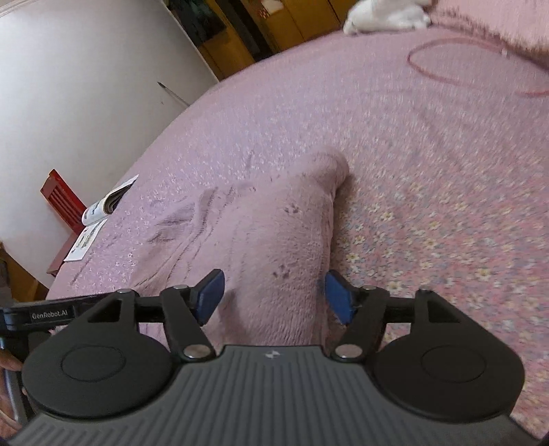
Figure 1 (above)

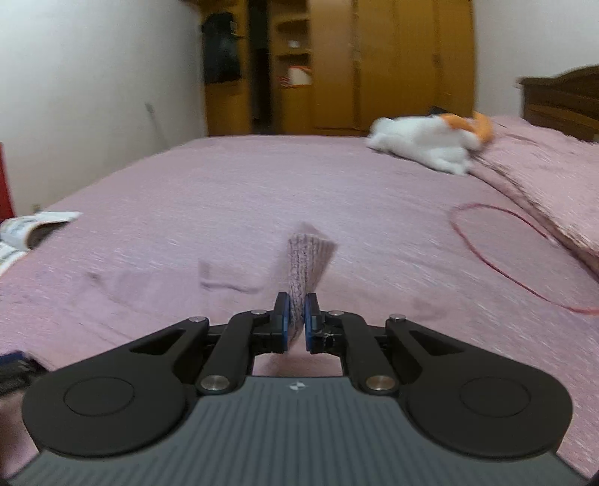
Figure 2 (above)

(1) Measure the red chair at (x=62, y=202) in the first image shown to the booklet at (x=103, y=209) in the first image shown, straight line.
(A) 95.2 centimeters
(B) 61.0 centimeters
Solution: A
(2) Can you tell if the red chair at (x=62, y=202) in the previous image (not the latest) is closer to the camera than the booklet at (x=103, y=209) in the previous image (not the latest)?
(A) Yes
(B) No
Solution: B
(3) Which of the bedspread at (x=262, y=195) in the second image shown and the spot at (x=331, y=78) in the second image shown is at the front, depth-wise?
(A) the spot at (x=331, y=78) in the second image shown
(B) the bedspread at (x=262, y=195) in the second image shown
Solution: B
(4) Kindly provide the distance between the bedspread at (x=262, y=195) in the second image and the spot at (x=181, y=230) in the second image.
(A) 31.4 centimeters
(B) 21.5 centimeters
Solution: B
